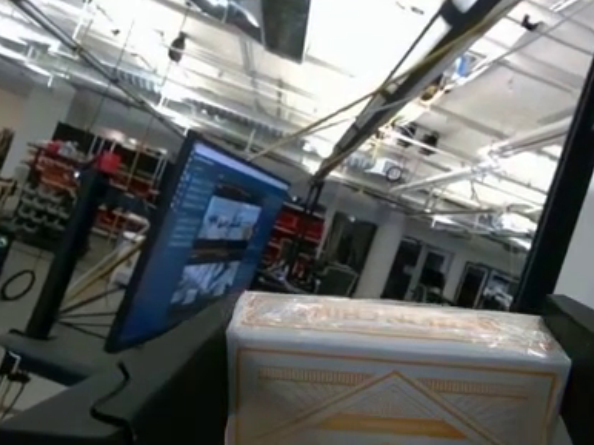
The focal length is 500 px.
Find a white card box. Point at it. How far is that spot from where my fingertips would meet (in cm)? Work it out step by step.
Where the fingertips would meet: at (393, 318), depth ≈ 11.0 cm
White card box: at (396, 396), depth ≈ 9.1 cm
Ahead = object depth − fingertip depth = 9.1 − 11.0 = -1.9 cm
Right of the fingertips ≈ -0.1 cm
Down from the fingertips ≈ 1.1 cm
Straight-line distance = √(ahead² + right² + down²) = √((-1.9)² + (-0.1)² + 1.1²) = 2.2 cm
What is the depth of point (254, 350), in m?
0.09
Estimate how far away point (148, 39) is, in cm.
497.2
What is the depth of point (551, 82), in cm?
319.3
